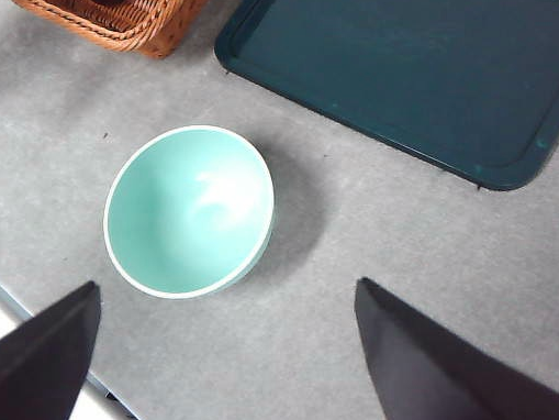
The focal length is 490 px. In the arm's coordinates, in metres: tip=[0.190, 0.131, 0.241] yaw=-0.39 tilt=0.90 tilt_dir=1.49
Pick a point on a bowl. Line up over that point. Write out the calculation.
Bowl: pixel (189, 210)
Going straight down, the gripper lands at: (349, 379)
Offset right in the picture ≈ -0.108 m
Offset up in the picture ≈ 0.122 m
Picture right, in the arm's axes = (cos(yaw), sin(yaw)) = (cos(-0.39), sin(-0.39)) = (0.925, -0.380)
Picture up, in the arm's axes = (-sin(yaw), cos(yaw)) = (0.380, 0.925)
Move = offset right × picture right + offset up × picture up = -0.108 × (0.925, -0.380) + 0.122 × (0.380, 0.925) = (-0.054, 0.154) m
Goal = tip + move = (0.190, 0.131) + (-0.054, 0.154) = (0.136, 0.285) m
Distance to move = √((-0.054)² + 0.154²) = 0.163 m
Lined up already (within 0.02 m)? 0.163 ≥ 0.02, so no
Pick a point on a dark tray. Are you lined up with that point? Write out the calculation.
Dark tray: pixel (405, 47)
Going straight down, the gripper lands at: (349, 379)
Offset right in the picture ≈ 0.067 m
Offset up in the picture ≈ 0.231 m
Picture right, in the arm's axes = (cos(yaw), sin(yaw)) = (cos(-0.39), sin(-0.39)) = (0.925, -0.380)
Picture up, in the arm's axes = (-sin(yaw), cos(yaw)) = (0.380, 0.925)
Move = offset right × picture right + offset up × picture up = 0.067 × (0.925, -0.380) + 0.231 × (0.380, 0.925) = (0.150, 0.188) m
Goal = tip + move = (0.190, 0.131) + (0.150, 0.188) = (0.340, 0.319) m
Distance to move = √(0.150² + 0.188²) = 0.241 m
Lined up (within 0.02 m)? 0.241 ≥ 0.02, so no
